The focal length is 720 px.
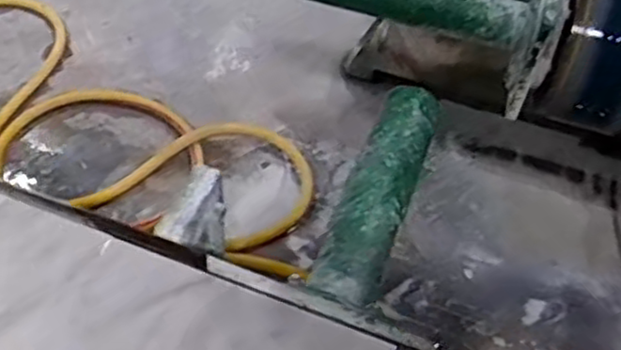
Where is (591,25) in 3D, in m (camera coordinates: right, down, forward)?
(0.469, -0.251, 1.217)

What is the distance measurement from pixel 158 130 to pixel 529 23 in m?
0.97

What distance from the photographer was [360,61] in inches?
78.92

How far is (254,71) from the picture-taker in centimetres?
206.3

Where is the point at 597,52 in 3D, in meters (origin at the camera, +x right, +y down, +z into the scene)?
(0.483, -0.208, 1.229)

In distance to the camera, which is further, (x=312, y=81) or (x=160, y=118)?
(x=312, y=81)

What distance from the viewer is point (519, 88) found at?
1.24m

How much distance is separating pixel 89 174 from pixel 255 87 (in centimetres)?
55.5

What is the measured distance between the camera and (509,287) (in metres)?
1.66

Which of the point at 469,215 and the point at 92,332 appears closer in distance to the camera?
the point at 92,332

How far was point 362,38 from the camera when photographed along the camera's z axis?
6.974 feet

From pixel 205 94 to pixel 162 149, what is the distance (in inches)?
13.27

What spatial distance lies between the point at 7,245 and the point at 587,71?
3.172 ft

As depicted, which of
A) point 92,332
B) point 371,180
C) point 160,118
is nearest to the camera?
point 92,332

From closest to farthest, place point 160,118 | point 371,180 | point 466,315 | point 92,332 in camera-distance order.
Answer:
1. point 92,332
2. point 371,180
3. point 466,315
4. point 160,118

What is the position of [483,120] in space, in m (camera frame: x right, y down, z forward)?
(0.469, -0.150, 1.986)

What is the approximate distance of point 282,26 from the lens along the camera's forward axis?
2234 millimetres

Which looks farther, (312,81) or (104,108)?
(312,81)

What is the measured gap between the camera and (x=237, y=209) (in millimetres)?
1795

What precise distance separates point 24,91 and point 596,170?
150.9 centimetres

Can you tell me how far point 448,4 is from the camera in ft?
4.18

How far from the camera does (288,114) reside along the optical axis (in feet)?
6.64

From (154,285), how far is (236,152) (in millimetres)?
1140
